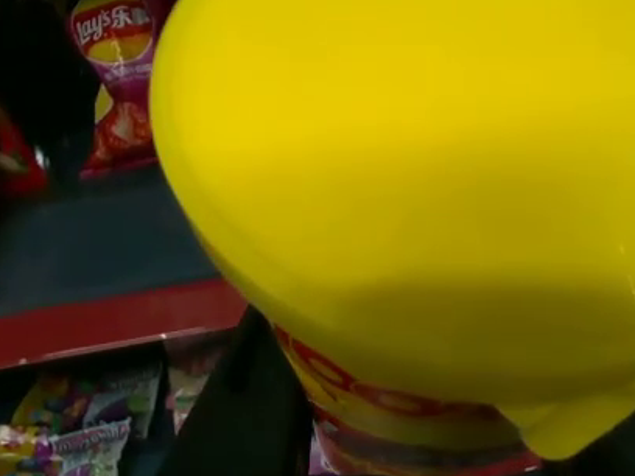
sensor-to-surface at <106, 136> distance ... 0.507 metres.
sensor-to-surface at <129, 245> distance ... 0.428 metres.
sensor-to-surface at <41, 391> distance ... 0.825 metres.
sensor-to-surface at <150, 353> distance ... 0.860 metres.
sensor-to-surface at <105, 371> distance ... 0.851 metres.
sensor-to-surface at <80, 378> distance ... 0.843 metres.
